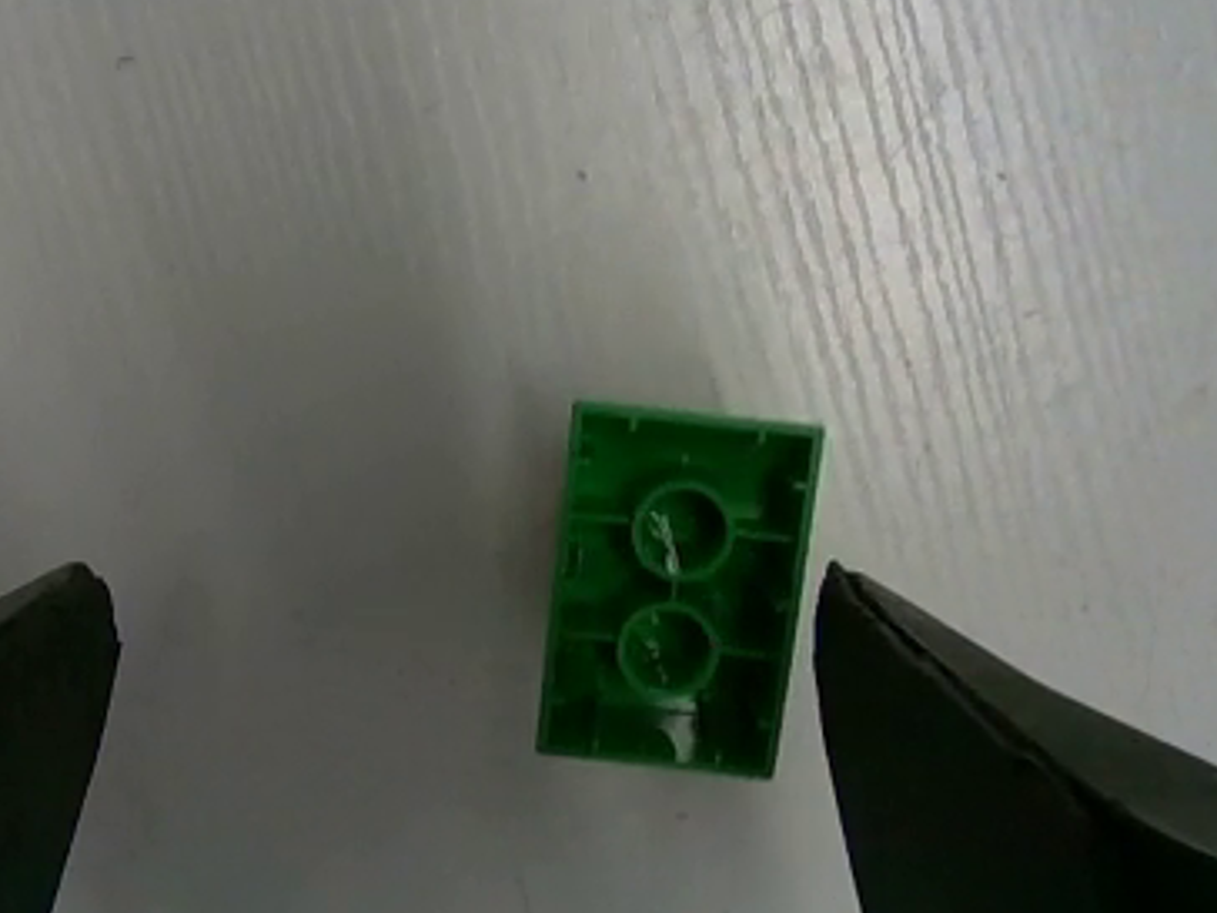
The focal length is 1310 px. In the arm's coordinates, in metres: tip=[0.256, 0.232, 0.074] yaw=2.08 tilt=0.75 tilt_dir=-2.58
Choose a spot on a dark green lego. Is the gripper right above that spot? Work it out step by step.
Dark green lego: at (677, 586)
Where the gripper would land: (496, 505)
Error right in the image ≈ 0.027 m
Error up in the image ≈ -0.003 m
Image right, in the arm's axes = (cos(yaw), sin(yaw)) = (cos(2.08), sin(2.08)) = (-0.487, 0.873)
Image up, in the arm's axes = (-sin(yaw), cos(yaw)) = (-0.873, -0.487)
Move = error right · image right + error up · image up = 0.027 · (-0.487, 0.873) + (-0.003) · (-0.873, -0.487) = (-0.011, 0.025) m
Target = tip + move = (0.256, 0.232) + (-0.011, 0.025) = (0.245, 0.257) m
Length of the move = √((-0.011)² + 0.025²) = 0.027 m
Lined up (within 0.02 m)? 0.027 ≥ 0.02, so no
